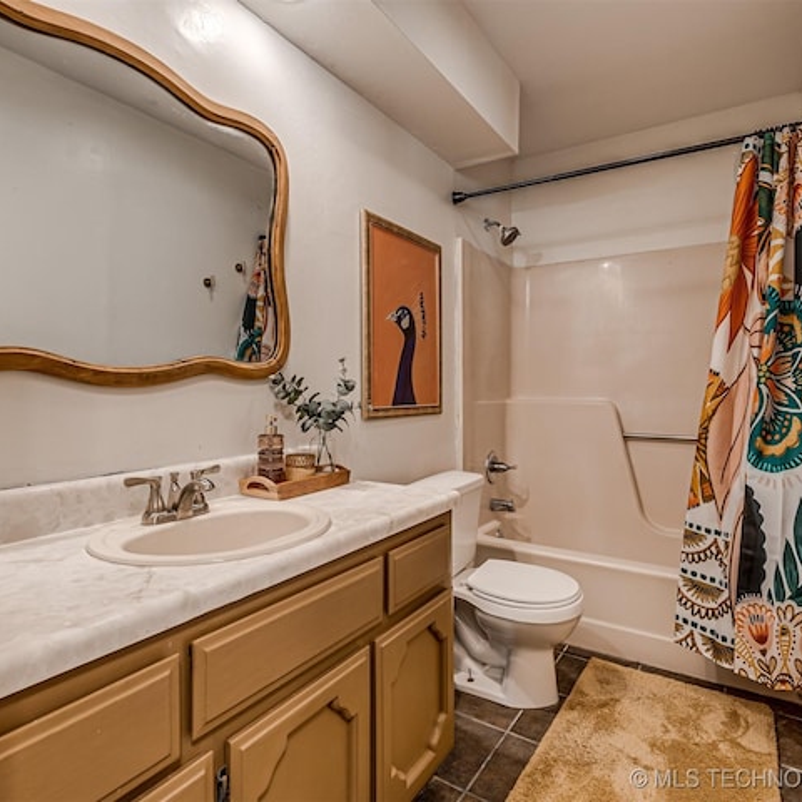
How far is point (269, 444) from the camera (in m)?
1.48
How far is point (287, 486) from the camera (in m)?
1.43
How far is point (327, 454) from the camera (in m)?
1.72
